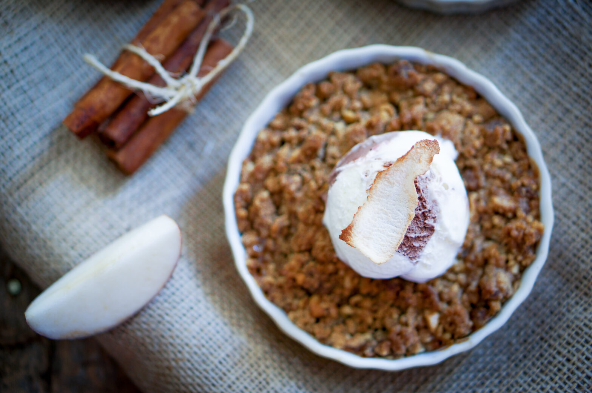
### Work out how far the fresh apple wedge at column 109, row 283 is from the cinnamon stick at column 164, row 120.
73 mm

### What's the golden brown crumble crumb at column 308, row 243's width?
117 mm

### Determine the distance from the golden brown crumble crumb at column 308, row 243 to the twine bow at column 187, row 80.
84 mm

